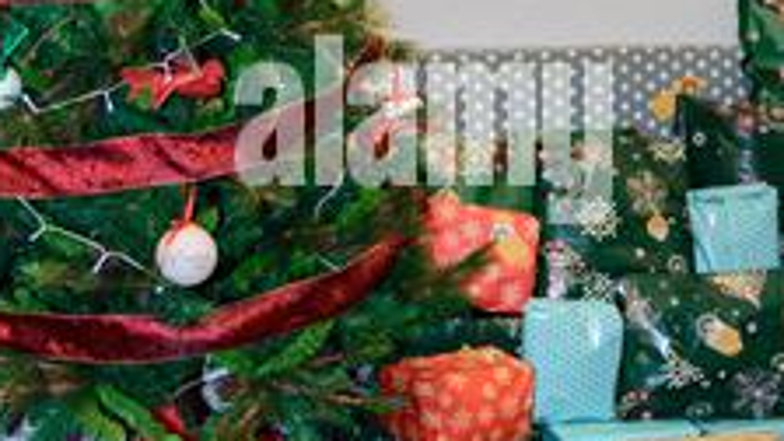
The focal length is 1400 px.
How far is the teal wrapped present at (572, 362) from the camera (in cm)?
202.4
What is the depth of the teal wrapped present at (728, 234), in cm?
214.6
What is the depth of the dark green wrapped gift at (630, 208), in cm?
215.6
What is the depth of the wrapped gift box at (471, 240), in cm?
208.6
